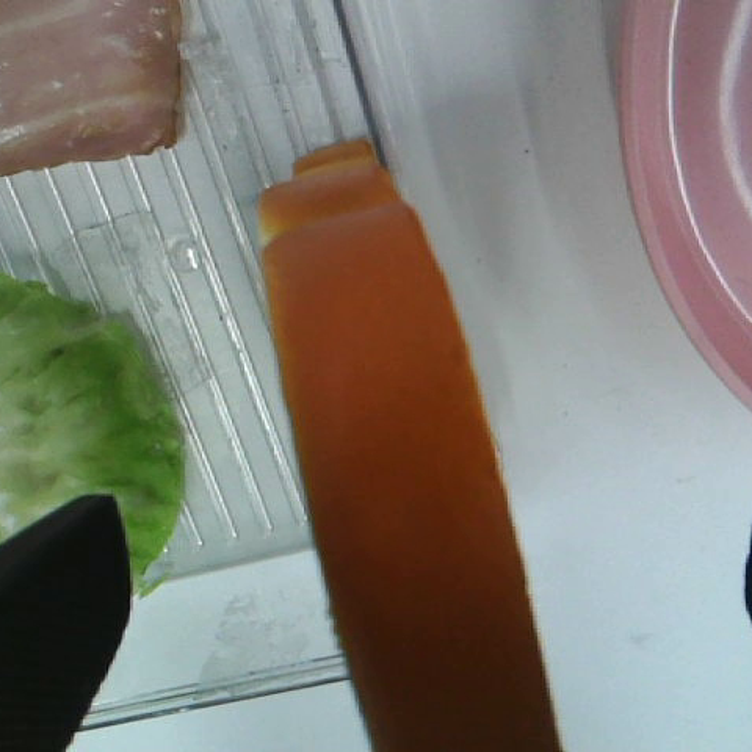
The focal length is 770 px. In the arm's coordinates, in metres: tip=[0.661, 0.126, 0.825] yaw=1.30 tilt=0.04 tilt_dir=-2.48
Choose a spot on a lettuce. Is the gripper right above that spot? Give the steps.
Lettuce: pixel (55, 406)
Going straight down, the gripper lands at: (443, 345)
Error right in the picture ≈ -0.101 m
Error up in the picture ≈ -0.016 m
Picture right, in the arm's axes = (cos(yaw), sin(yaw)) = (cos(1.30), sin(1.30)) = (0.267, 0.964)
Picture up, in the arm's axes = (-sin(yaw), cos(yaw)) = (-0.964, 0.267)
Move = error right × picture right + error up × picture up = -0.101 × (0.267, 0.964) + (-0.016) × (-0.964, 0.267) = (-0.012, -0.102) m
New position = tip + move = (0.661, 0.126) + (-0.012, -0.102) = (0.649, 0.024) m
Length of the move = √((-0.012)² + (-0.102)²) = 0.103 m
Lined up (within 0.02 m)? 0.103 ≥ 0.02, so no
